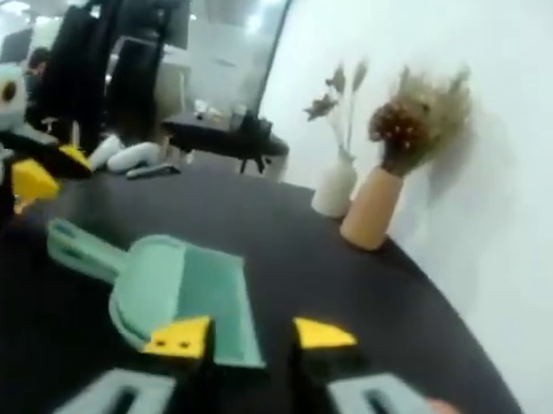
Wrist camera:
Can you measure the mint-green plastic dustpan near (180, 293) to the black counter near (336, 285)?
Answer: about 0.196 m
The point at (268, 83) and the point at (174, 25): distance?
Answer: about 1.365 m
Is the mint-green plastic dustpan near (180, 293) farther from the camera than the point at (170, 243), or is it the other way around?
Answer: the point at (170, 243)
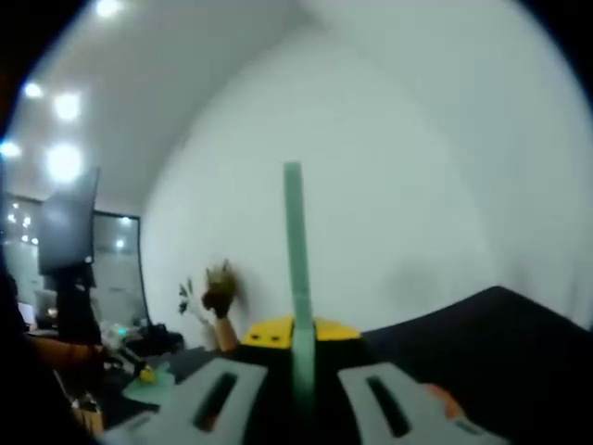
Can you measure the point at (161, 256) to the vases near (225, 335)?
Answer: about 1.241 m
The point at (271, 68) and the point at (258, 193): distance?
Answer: about 0.778 m
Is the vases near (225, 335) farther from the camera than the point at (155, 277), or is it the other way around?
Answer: the point at (155, 277)
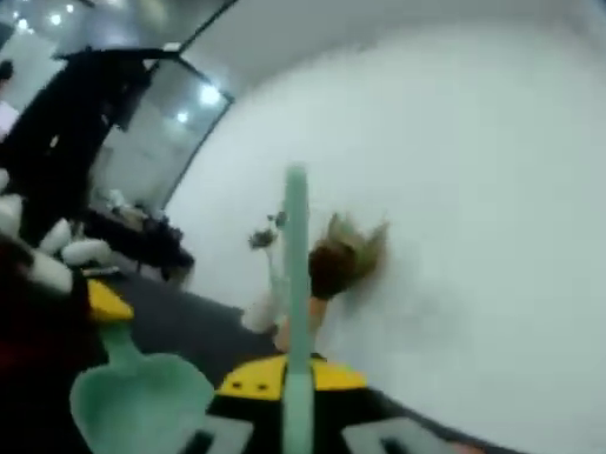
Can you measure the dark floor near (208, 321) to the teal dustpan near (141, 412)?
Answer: about 0.352 m
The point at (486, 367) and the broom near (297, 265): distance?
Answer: about 0.520 m
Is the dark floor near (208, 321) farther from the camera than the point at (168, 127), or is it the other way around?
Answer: the point at (168, 127)
